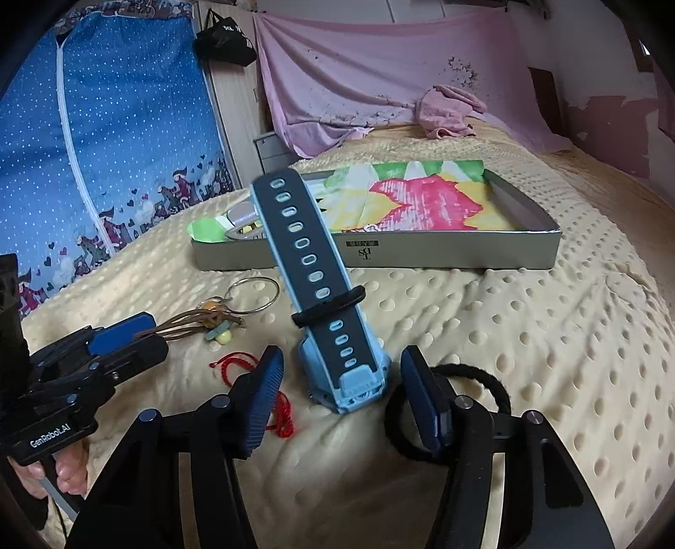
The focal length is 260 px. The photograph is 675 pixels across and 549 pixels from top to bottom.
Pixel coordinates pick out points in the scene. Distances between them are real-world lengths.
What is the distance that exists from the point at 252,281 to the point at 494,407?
188mm

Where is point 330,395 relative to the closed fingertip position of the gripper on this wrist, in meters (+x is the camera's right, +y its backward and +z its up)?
(-0.005, 0.020, -0.013)

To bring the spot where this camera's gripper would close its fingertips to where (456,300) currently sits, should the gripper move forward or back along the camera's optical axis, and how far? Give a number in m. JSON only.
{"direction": "forward", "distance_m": 0.028}

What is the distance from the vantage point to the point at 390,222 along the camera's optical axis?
0.875 ft

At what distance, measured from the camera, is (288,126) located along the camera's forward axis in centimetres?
121.4

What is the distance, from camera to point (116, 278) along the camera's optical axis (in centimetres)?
23.6

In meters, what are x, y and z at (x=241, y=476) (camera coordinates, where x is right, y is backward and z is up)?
(-0.044, -0.088, -0.087)

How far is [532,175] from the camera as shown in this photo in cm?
36.2

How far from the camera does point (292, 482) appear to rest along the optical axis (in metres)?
0.086

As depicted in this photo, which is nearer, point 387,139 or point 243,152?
point 387,139

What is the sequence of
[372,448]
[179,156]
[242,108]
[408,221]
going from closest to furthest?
[372,448], [408,221], [179,156], [242,108]

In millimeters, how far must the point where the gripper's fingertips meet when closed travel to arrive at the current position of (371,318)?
35

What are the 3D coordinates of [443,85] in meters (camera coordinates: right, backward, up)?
(0.542, -0.975, 1.034)

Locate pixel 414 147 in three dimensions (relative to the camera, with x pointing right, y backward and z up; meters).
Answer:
(0.231, -0.690, 0.420)

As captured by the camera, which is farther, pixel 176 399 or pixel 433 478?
pixel 176 399

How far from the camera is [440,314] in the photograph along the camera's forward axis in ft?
0.485

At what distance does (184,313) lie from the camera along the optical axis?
154 mm

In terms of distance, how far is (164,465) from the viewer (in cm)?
4.8

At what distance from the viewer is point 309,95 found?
3.904 ft

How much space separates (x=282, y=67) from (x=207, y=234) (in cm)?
157.4

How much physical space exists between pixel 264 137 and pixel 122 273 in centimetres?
134.3

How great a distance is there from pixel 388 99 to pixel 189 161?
3.379ft

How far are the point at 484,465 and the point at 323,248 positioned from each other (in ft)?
0.265

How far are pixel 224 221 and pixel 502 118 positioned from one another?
1563 mm

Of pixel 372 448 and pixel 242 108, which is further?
pixel 242 108

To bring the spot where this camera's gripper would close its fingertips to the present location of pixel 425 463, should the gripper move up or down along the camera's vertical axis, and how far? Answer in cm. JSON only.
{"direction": "down", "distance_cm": 3.5}

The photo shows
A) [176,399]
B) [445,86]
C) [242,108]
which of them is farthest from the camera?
[242,108]
